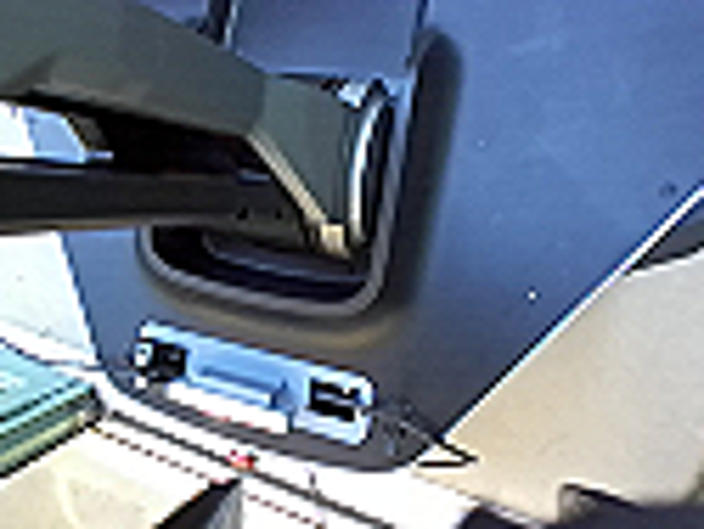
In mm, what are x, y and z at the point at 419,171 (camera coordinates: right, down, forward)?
(50, -70, 382)

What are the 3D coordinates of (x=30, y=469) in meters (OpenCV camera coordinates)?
(-0.554, 0.356, 0.860)

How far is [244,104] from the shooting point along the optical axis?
23.2 cm

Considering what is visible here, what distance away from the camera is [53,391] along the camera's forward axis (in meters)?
0.904

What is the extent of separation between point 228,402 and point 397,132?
250 millimetres

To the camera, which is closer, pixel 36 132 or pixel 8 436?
pixel 36 132

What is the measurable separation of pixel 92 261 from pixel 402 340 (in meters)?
0.316

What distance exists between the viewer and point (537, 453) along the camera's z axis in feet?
2.179

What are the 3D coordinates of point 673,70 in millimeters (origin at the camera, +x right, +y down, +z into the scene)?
(214, -130, 345)

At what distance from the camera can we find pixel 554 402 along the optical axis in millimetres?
651

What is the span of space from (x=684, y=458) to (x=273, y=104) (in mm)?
652

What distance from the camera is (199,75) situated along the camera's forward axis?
20.0cm

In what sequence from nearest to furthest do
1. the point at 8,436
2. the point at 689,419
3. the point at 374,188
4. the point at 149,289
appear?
1. the point at 374,188
2. the point at 149,289
3. the point at 689,419
4. the point at 8,436

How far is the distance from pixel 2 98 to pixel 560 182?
0.332 m

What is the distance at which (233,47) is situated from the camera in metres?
0.471

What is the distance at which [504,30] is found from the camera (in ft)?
1.215

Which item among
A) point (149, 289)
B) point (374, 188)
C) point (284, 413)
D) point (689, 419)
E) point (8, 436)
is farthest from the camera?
point (8, 436)

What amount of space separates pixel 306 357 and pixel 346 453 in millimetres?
83

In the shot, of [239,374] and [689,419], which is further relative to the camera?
[689,419]

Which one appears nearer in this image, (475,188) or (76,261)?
(475,188)

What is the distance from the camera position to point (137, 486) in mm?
909

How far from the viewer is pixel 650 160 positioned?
13.70 inches

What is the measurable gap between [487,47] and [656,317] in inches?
16.41
